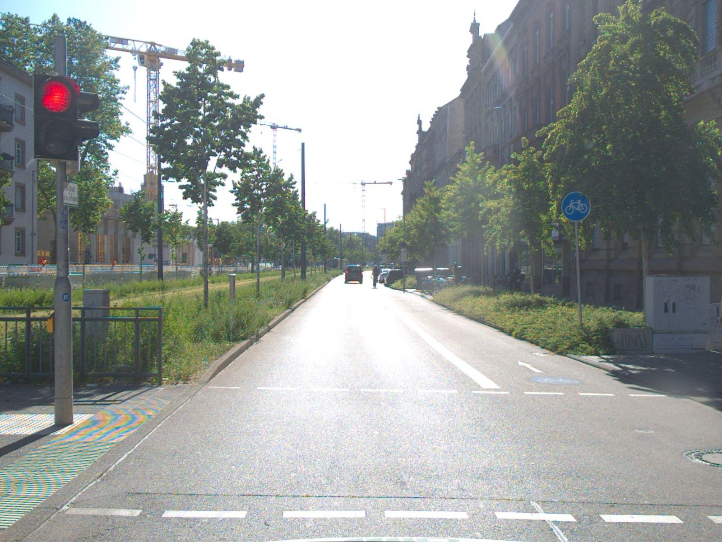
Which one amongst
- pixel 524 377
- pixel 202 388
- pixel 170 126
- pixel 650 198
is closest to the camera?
pixel 202 388

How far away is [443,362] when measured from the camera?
489 inches

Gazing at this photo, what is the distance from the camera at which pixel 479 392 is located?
30.7ft

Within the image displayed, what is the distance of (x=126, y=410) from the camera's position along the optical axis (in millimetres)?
7698

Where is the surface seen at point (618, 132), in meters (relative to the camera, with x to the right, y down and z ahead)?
(5.30, -2.71, 14.94)

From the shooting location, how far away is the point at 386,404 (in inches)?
332

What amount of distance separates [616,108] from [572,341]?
15.5 feet

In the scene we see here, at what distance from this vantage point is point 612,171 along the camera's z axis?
50.4 feet

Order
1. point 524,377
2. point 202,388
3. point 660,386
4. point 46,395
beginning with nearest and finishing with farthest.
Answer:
point 46,395, point 202,388, point 660,386, point 524,377

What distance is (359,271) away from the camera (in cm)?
7451

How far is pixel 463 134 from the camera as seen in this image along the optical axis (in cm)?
7054

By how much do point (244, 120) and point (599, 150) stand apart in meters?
8.04

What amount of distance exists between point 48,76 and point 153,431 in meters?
3.24

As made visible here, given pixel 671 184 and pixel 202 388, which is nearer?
pixel 202 388

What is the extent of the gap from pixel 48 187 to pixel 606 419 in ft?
203

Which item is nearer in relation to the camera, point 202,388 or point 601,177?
point 202,388

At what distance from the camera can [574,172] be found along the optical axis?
15666mm

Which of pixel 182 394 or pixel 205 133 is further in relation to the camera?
pixel 205 133

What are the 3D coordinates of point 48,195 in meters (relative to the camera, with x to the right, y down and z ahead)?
(-27.61, -6.37, 64.44)

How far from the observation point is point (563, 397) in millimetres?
9033

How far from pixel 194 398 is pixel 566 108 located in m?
12.2

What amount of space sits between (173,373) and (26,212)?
168 feet

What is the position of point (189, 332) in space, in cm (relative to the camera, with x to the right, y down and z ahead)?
(-306, 104, 1298)
